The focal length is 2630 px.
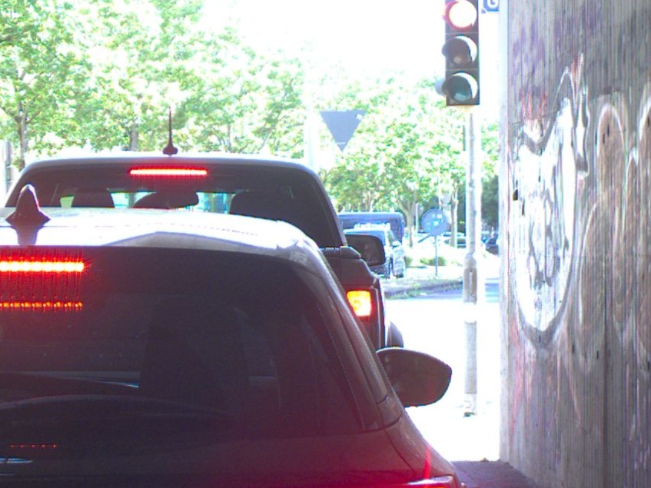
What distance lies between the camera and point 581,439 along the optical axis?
13.4m

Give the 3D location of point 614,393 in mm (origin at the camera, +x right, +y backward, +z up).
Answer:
(1349, -12335, -694)

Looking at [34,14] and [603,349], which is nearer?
[603,349]

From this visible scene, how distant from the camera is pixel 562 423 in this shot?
1421 centimetres

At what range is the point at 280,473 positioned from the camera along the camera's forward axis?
14.4 feet

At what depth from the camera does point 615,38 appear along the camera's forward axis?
12244 millimetres

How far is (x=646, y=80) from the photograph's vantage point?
11.5 meters

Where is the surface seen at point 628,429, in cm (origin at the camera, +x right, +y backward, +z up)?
(136, -1187, -83)

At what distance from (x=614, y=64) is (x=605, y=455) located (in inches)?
73.1

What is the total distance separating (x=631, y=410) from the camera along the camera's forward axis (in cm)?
1186

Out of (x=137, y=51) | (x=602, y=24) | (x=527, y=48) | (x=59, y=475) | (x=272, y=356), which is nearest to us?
(x=59, y=475)

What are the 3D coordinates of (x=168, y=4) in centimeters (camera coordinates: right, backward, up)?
(-400, -6694, 607)

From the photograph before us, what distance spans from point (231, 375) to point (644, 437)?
702 cm

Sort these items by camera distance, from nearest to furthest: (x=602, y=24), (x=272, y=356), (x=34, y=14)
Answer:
(x=272, y=356) → (x=602, y=24) → (x=34, y=14)

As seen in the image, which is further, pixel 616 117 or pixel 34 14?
pixel 34 14

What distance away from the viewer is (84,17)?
57.9 metres

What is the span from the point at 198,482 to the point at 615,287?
8122mm

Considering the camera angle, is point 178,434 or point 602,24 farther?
point 602,24

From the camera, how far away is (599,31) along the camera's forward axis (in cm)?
1274

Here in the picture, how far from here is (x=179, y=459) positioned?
4.36m

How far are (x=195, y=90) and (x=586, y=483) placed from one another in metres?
65.3

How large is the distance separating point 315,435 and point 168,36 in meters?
64.5

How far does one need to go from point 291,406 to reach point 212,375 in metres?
0.16
